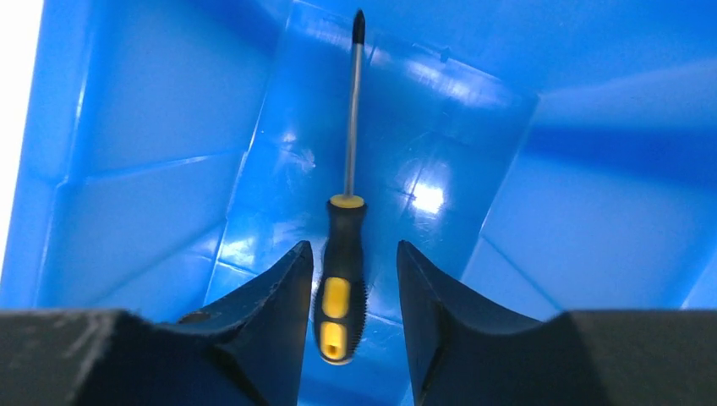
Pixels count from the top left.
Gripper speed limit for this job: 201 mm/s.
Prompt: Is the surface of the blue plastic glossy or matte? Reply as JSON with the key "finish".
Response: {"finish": "glossy"}

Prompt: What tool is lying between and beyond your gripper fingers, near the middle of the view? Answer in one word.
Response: Screwdriver

Prompt: how far apart the spot at <425, 156> and the bin @ <152, 127>
Response: 12.3 centimeters.

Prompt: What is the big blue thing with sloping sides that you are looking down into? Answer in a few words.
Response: A blue plastic bin

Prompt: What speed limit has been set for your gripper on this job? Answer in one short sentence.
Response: The gripper speed limit is 201 mm/s.

